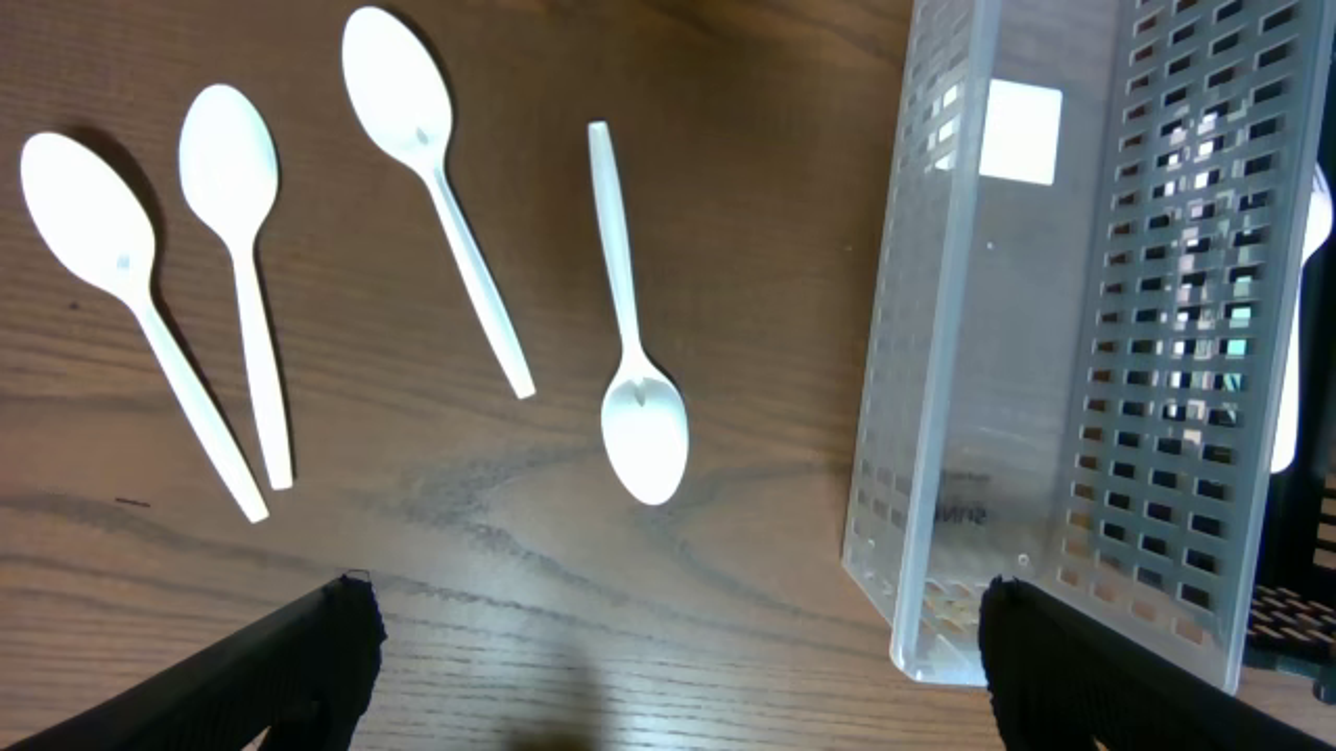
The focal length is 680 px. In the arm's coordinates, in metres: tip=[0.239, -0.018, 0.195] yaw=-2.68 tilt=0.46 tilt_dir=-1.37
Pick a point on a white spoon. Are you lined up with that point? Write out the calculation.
White spoon: pixel (641, 403)
Going straight down, the gripper lands at: (609, 447)
Gap right in the image ≈ 0.013 m
Gap up in the image ≈ 0.020 m
Image right, in the arm's axes = (cos(yaw), sin(yaw)) = (cos(-2.68), sin(-2.68)) = (-0.895, -0.445)
Image up, in the arm's axes = (-sin(yaw), cos(yaw)) = (0.445, -0.895)
Move = gap right · image right + gap up · image up = 0.013 · (-0.895, -0.445) + 0.020 · (0.445, -0.895) = (-0.003, -0.024) m
Target = tip + move = (0.239, -0.018) + (-0.003, -0.024) = (0.236, -0.042) m
Length of the move = √((-0.003)² + (-0.024)²) = 0.024 m
Lined up (within 0.02 m)? 0.024 ≥ 0.02, so no
